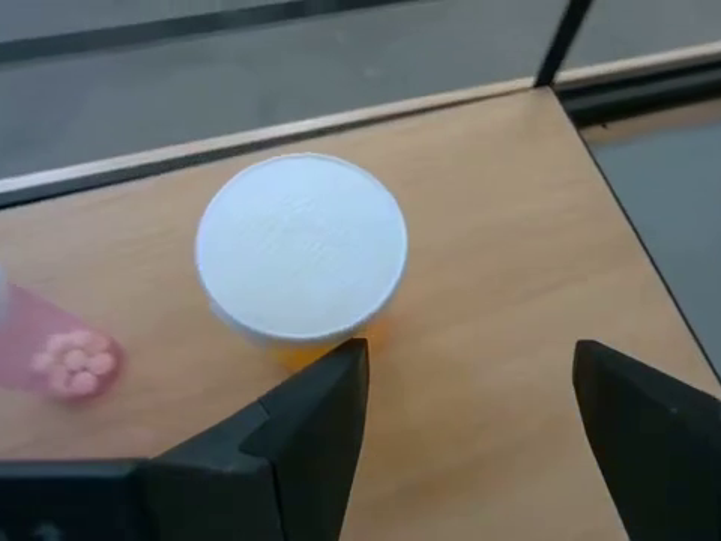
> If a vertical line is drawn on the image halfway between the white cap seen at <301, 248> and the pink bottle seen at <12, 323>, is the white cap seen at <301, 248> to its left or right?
right
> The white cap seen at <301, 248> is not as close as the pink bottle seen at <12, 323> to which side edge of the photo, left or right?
left
